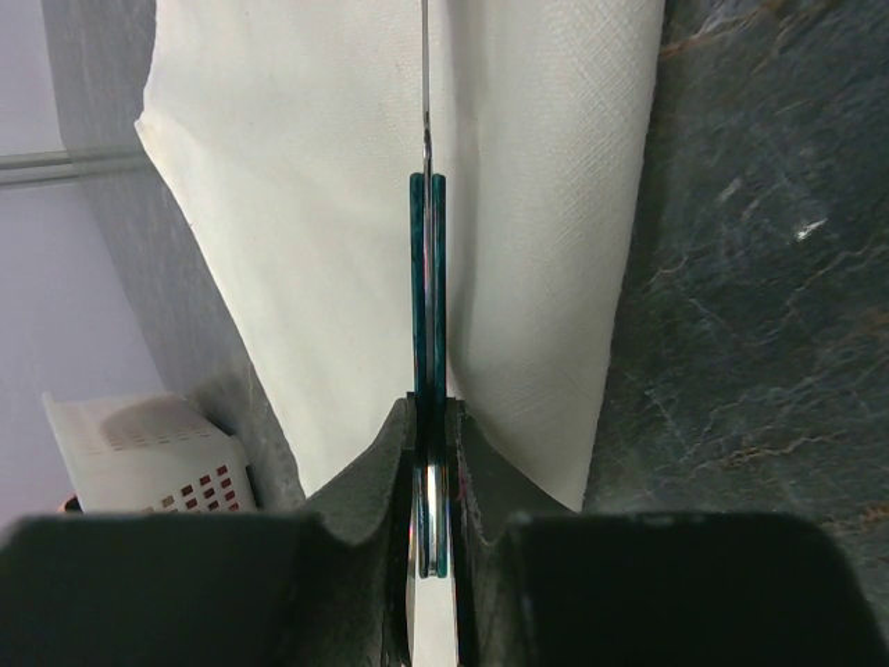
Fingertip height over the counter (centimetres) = 2.0
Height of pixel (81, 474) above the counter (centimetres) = 10.1
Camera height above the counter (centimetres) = 9.8
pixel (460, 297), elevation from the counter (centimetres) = 0.0
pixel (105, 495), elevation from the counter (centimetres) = 9.3
